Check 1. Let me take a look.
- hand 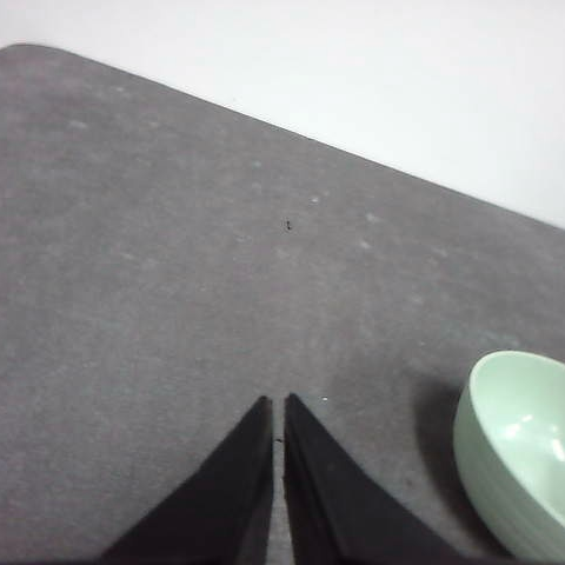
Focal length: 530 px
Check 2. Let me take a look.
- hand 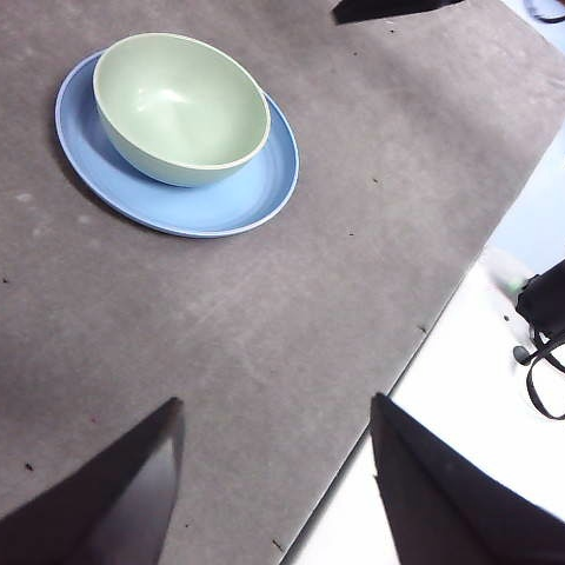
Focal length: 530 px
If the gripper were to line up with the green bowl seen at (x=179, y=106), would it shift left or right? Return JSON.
{"answer": "left"}

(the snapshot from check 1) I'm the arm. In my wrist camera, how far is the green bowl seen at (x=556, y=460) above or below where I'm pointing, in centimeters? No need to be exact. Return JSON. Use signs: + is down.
{"down_cm": 14}

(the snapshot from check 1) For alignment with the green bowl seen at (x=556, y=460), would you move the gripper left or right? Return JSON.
{"answer": "right"}

